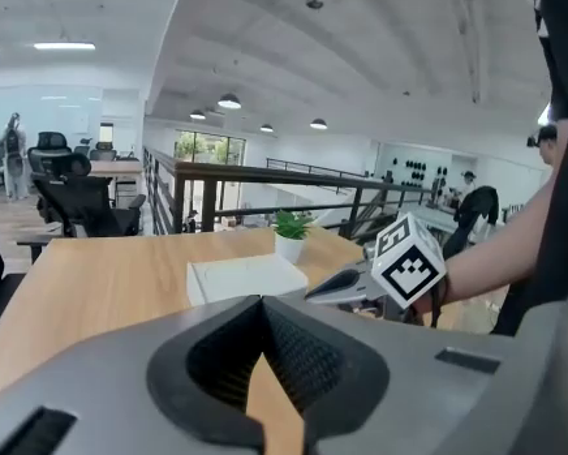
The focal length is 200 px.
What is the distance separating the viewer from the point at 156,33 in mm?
2283

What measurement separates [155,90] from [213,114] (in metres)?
3.043

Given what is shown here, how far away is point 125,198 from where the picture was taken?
2.824m

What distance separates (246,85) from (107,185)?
540.1cm

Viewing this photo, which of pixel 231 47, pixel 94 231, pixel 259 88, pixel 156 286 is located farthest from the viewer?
pixel 259 88

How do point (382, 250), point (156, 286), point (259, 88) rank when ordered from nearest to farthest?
point (382, 250) < point (156, 286) < point (259, 88)

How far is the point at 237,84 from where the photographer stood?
453.7 centimetres

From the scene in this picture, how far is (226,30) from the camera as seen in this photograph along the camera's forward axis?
2.473 meters

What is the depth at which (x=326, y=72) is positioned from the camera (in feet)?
12.773

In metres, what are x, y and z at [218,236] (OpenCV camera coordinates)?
(-0.261, 0.040, 0.758)

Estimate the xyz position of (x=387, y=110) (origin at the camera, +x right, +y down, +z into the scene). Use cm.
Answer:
(310.0, -329.9, 484.2)

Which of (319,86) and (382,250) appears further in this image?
(319,86)

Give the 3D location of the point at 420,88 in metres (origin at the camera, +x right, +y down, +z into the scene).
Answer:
(3.469, -3.283, 3.685)

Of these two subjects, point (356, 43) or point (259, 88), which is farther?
point (259, 88)

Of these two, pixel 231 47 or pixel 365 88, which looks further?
pixel 365 88

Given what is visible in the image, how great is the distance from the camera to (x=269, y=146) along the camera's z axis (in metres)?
6.187

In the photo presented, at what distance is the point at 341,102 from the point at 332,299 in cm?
664.4

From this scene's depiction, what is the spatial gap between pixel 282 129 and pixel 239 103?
263.0 centimetres

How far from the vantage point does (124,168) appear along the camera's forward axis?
1.741 meters

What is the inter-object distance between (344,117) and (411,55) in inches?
114.67

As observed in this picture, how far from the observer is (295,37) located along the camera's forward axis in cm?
272.3

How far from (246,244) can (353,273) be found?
508mm

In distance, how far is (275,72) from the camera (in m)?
4.010
